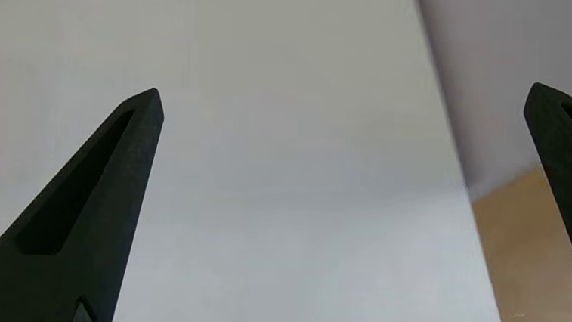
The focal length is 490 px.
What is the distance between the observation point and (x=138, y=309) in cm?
32.7

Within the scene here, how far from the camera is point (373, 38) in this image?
20.58 inches

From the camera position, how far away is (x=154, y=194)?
36.7cm

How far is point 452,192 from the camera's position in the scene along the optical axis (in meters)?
0.45

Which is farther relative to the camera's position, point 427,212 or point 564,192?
point 427,212

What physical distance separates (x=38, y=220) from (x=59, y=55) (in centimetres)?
36.1

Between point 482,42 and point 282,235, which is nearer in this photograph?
point 282,235

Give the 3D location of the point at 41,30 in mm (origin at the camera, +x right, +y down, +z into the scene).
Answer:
(-207, -110, 409)

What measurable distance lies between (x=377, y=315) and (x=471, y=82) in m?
0.26

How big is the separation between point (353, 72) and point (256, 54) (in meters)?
0.10

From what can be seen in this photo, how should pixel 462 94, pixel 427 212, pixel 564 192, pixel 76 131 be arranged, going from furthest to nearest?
pixel 462 94
pixel 427 212
pixel 76 131
pixel 564 192

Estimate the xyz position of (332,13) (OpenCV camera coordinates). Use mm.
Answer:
(52, -161, 524)

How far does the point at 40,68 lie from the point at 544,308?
122.7 centimetres

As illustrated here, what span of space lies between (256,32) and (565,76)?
0.912ft

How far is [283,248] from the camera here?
376 mm

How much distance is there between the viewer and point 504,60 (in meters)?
0.44

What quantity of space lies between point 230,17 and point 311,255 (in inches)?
9.76

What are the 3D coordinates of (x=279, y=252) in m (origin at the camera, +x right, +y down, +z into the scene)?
(-0.005, 0.068, 0.373)

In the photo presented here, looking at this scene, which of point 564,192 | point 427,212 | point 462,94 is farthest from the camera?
point 462,94

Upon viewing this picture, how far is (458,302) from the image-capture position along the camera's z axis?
1.295 feet

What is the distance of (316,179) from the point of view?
414 millimetres

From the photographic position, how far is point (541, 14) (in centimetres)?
39.8
